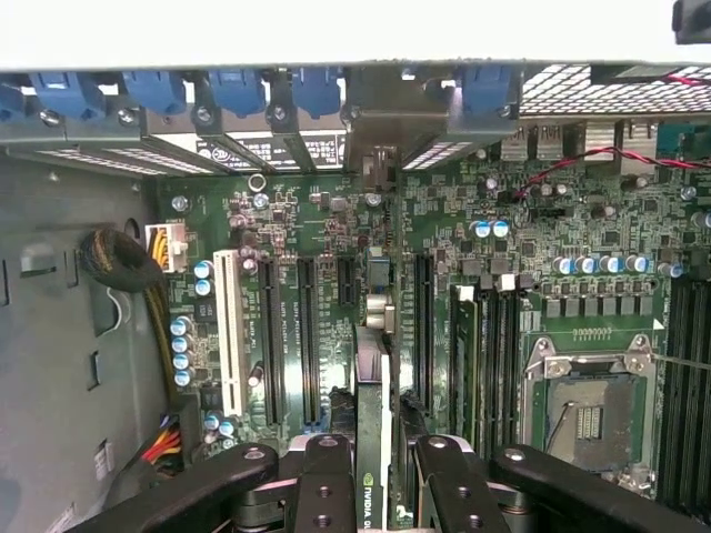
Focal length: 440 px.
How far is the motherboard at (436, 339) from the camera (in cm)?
23.9
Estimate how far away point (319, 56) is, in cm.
7.6
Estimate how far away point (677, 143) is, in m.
0.226
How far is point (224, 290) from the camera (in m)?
0.221
